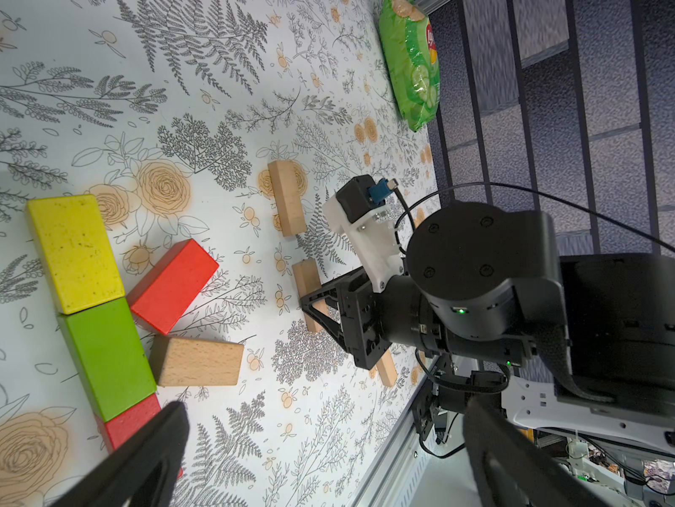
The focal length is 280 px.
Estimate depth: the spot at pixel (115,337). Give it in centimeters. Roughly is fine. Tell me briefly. The distance between the lens and the spot at pixel (115,337) is 16 centimeters.
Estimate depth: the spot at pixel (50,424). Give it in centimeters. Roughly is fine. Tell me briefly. The distance between the lens and the spot at pixel (50,424) is 15 centimeters.
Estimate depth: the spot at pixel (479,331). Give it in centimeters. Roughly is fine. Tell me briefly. The distance between the lens and the spot at pixel (479,331) is 17 centimeters.
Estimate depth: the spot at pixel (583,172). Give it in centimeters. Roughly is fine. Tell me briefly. The distance between the lens and the spot at pixel (583,172) is 62 centimeters.
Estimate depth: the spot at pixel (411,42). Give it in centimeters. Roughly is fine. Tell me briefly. The distance between the lens and the spot at pixel (411,42) is 50 centimeters.
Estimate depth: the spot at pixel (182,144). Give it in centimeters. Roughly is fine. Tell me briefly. The distance between the lens and the spot at pixel (182,144) is 23 centimeters.
